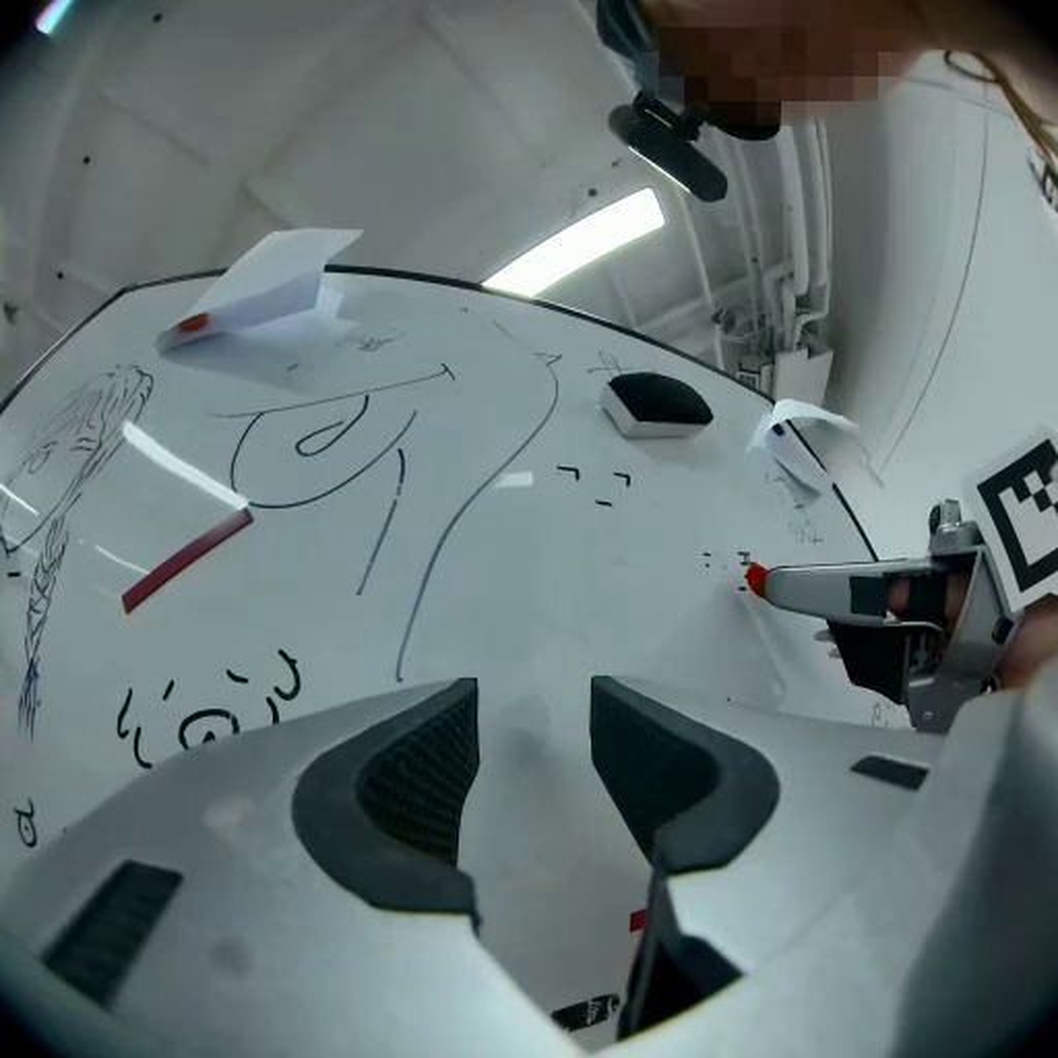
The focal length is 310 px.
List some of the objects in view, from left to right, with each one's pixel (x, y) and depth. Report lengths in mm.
black whiteboard eraser: [643, 403]; 244 mm
folded white paper: [769, 434]; 423 mm

